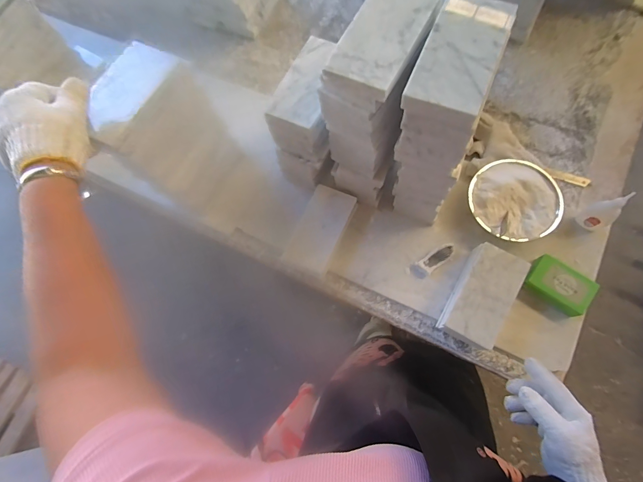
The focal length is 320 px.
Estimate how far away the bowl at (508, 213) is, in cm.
54.6
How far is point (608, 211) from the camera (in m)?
0.494
